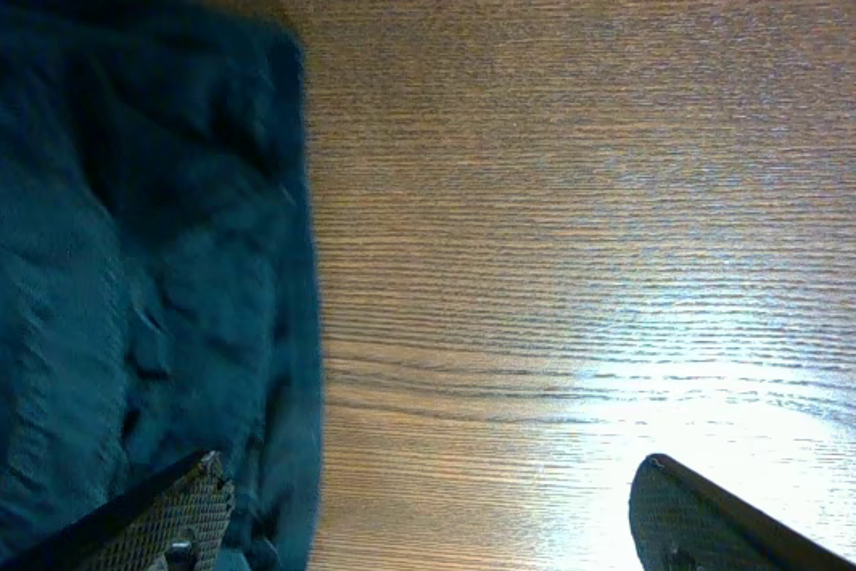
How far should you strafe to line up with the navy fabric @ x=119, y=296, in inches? Roughly 4.5 in to the left.
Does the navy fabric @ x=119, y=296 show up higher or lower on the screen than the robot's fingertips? The navy fabric @ x=119, y=296 is higher in the image.
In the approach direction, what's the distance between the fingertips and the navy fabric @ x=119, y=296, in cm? Approximately 9.8 cm.
